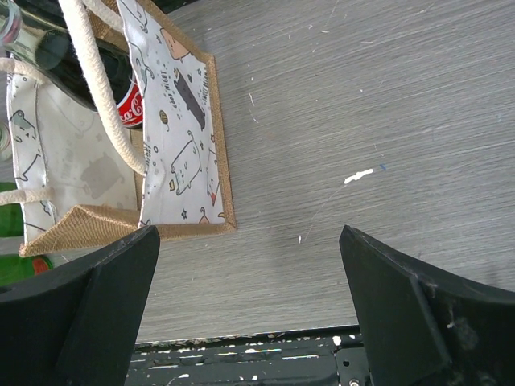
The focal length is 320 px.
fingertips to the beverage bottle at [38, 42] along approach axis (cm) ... 13
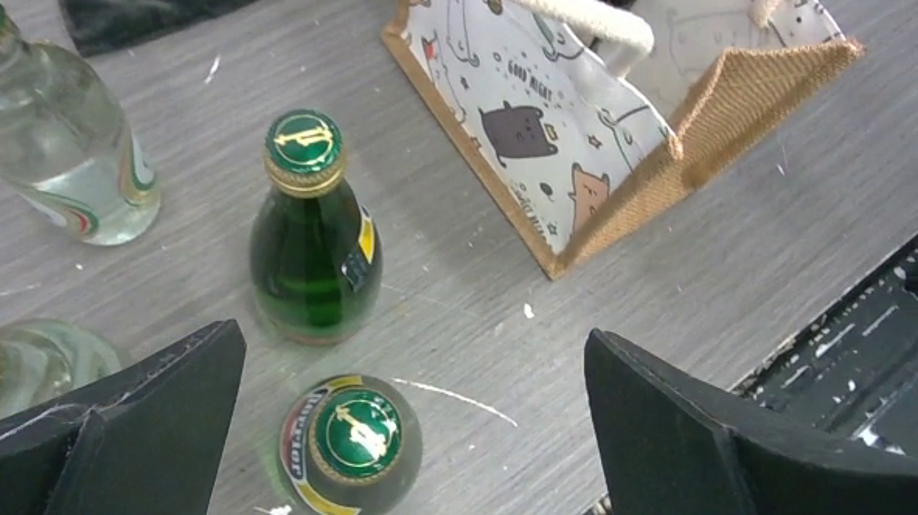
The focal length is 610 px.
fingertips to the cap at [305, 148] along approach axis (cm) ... 8
